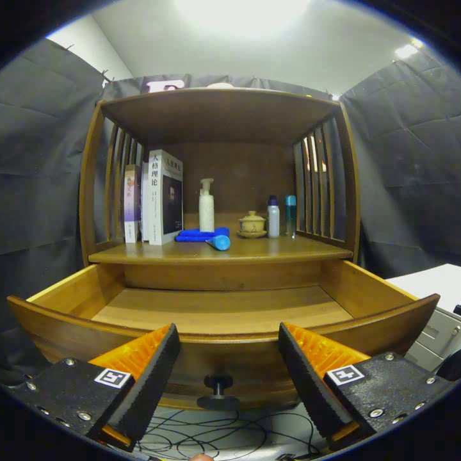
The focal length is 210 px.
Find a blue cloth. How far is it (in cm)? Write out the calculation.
Position in the image: (189, 235)
Edges: (176, 236), (229, 233)
Size in pixels = √((229 − 176)² + (236 − 233)²) = 53 px
True size ≈ 14.5 cm
Distance = focal length × true size / size in pixels = 210 × 14.5 / 53 = 57.5 cm
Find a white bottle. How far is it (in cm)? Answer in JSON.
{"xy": [207, 199], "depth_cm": 58.2}
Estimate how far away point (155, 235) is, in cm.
48.7
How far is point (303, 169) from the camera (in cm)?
59.4
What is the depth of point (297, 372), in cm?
8.9
